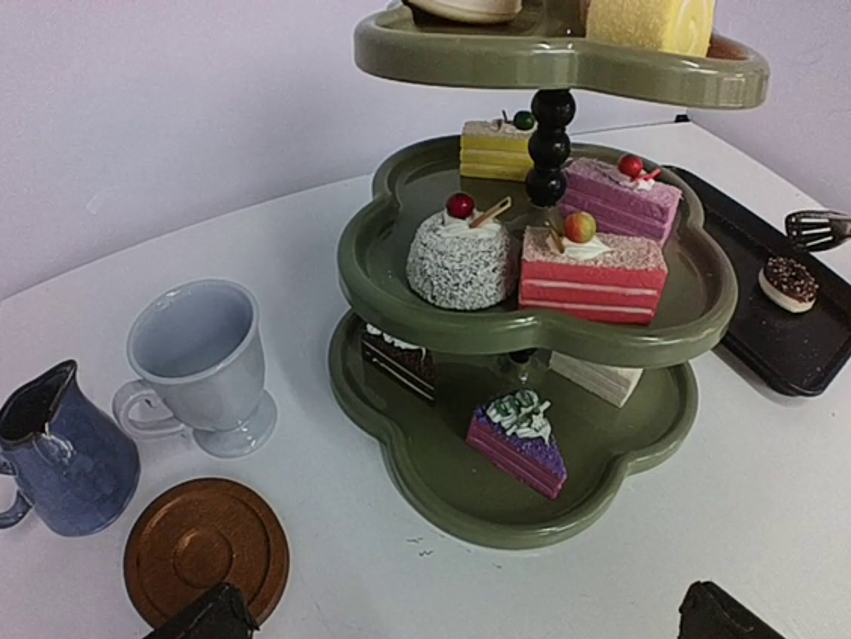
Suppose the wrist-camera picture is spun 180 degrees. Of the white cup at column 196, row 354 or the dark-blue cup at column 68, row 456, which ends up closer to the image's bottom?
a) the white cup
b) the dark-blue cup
a
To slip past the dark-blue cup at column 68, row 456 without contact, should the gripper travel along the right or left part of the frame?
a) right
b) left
a
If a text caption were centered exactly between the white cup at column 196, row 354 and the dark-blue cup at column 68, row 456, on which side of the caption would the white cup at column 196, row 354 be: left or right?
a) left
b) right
b
